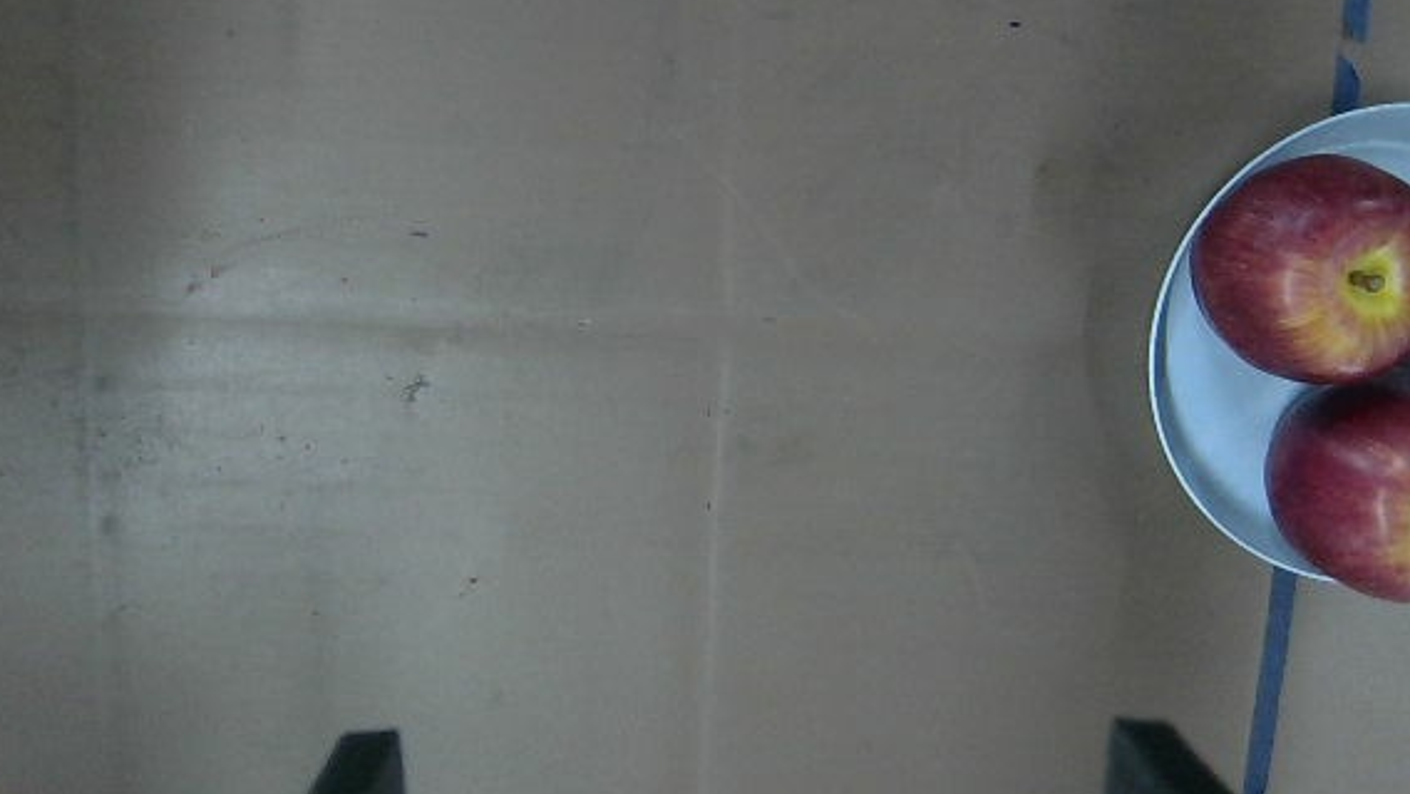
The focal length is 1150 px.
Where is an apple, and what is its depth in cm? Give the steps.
Pixel: (1321, 261)
Endpoints: (1270, 370), (1372, 166)
Size in pixels = sqrt((1372 - 1270)^2 + (370 - 166)^2) = 228 px
Actual size: about 7.6 cm
Distance = focal length * actual size / size in pixels = 1150 * 7.6 / 228 = 38.3 cm
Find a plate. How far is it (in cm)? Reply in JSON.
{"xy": [1217, 405], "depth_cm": 45.1}
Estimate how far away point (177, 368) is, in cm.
45.5
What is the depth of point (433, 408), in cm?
45.7
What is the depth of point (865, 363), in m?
0.453
